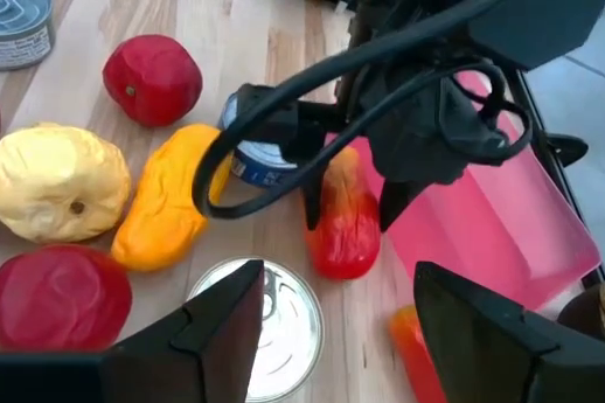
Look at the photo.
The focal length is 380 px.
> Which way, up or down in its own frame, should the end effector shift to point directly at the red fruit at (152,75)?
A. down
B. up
B. up
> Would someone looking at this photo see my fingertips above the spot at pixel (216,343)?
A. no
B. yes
B. yes
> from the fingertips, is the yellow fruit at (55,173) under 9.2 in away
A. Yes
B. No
A. Yes
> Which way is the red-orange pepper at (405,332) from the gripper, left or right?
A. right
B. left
A. right
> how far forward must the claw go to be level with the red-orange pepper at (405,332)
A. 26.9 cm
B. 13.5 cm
B. 13.5 cm
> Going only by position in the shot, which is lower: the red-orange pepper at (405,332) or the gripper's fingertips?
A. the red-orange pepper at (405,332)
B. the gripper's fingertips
A. the red-orange pepper at (405,332)
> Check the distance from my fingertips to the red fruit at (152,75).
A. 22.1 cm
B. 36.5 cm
A. 22.1 cm
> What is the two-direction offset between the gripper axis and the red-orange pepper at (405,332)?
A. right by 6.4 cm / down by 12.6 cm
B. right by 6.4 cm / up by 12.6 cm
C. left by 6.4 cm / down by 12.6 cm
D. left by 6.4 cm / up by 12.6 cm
A. right by 6.4 cm / down by 12.6 cm
